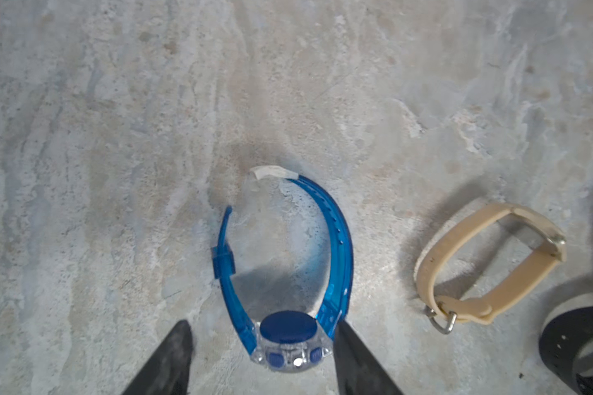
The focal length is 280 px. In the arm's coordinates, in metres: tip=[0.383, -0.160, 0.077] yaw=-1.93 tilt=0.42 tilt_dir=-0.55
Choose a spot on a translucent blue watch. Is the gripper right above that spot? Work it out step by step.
Translucent blue watch: at (286, 334)
Going straight down, the gripper lands at: (254, 263)
Error right in the image ≈ 0.014 m
Error up in the image ≈ -0.023 m
Image right, in the arm's axes = (cos(yaw), sin(yaw)) = (cos(-1.93), sin(-1.93)) = (-0.352, -0.936)
Image up, in the arm's axes = (-sin(yaw), cos(yaw)) = (0.936, -0.352)
Move = error right * image right + error up * image up = 0.014 * (-0.352, -0.936) + (-0.023) * (0.936, -0.352) = (-0.026, -0.005) m
New position = tip + move = (0.383, -0.160) + (-0.026, -0.005) = (0.357, -0.165) m
Length of the move = sqrt((-0.026)^2 + (-0.005)^2) = 0.026 m
Lined up (within 0.02 m)? 0.026 >= 0.02, so no
